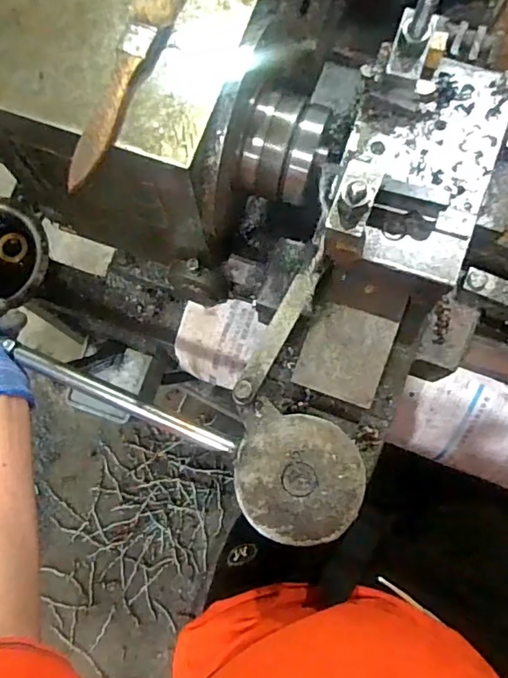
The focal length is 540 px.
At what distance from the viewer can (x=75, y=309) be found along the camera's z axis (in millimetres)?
638

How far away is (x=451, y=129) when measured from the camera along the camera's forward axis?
0.447m

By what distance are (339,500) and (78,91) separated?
333 millimetres

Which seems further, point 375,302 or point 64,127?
point 375,302

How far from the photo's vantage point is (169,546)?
122.7cm

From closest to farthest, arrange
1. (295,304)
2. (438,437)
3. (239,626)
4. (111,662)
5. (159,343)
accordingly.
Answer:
(295,304), (239,626), (438,437), (159,343), (111,662)

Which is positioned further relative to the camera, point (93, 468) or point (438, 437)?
point (93, 468)

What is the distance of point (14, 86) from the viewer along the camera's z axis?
0.347m

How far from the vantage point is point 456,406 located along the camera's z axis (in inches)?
22.13

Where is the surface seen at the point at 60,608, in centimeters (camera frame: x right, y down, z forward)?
(-45.8, 63.6, 118.7)

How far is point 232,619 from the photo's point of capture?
516mm

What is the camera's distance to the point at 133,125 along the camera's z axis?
1.115 feet

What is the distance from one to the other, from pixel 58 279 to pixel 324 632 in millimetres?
482

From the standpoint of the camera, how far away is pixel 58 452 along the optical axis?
1.293 meters

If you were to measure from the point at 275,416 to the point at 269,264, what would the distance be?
0.150m

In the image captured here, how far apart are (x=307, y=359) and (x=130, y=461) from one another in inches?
37.37

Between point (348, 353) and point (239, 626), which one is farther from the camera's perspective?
point (239, 626)

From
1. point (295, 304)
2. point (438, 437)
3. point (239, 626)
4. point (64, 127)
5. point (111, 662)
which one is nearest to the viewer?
point (64, 127)

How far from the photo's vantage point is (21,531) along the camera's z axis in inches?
15.32

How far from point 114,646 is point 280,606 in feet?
2.862

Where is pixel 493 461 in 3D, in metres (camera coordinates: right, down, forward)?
(0.254, 0.132, 0.573)

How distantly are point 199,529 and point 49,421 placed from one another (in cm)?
46.7

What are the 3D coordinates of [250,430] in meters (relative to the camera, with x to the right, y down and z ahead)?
(-0.003, 0.074, 0.424)
